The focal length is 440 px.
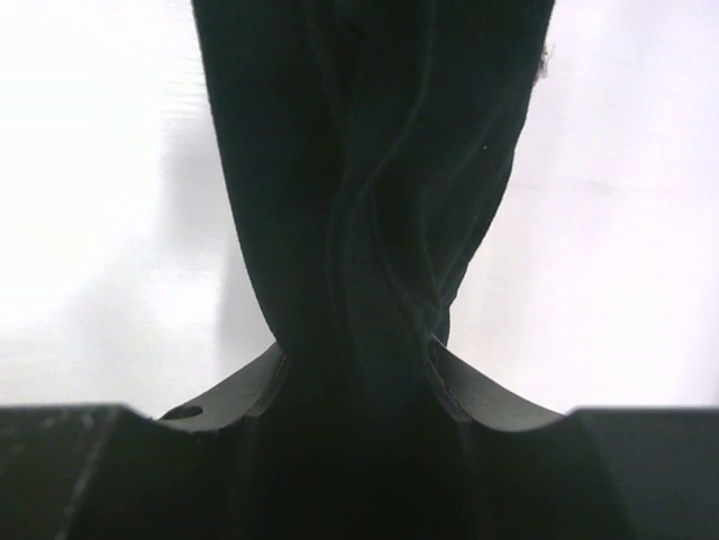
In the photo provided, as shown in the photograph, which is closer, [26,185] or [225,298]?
[26,185]

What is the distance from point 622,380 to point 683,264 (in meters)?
0.14

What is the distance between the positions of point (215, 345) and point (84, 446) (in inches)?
11.28

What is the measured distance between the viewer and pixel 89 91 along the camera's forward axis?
0.24 metres

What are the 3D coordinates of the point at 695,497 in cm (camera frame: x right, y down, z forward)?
(2.3, 1.5, 3.0)

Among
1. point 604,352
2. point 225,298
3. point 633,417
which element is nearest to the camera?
point 633,417

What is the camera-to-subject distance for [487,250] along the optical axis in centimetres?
36.5

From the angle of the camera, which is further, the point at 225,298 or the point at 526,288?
the point at 526,288

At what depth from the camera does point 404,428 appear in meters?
0.10

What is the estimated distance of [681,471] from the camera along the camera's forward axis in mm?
31

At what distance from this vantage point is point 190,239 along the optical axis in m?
0.28

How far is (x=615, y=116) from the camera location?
1.220ft

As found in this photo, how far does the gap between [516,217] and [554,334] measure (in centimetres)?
12.9

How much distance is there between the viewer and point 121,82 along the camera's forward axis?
0.25m

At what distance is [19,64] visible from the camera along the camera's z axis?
229mm

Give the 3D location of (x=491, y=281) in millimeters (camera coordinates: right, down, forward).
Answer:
(112, 5, 375)

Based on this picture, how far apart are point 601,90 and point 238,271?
32.7cm

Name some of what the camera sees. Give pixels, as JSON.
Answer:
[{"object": "black t-shirt", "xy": [371, 168]}]
